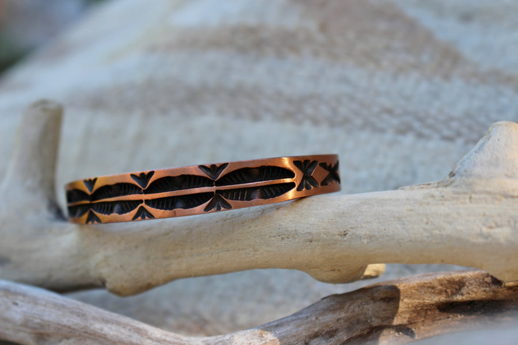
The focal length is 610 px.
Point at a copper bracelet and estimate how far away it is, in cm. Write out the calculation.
Pixel: (201, 189)
Endpoints: (68, 203), (337, 173)
Apparent span = √((337 − 68)² + (203 − 173)²) = 271 px
True span ≈ 6.0 cm
Depth = focal length × true span / apparent span = 610 × 6.0 / 271 = 13.5 cm
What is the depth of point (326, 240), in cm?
12.9
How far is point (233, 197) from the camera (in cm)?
13.2
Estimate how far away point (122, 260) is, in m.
0.152
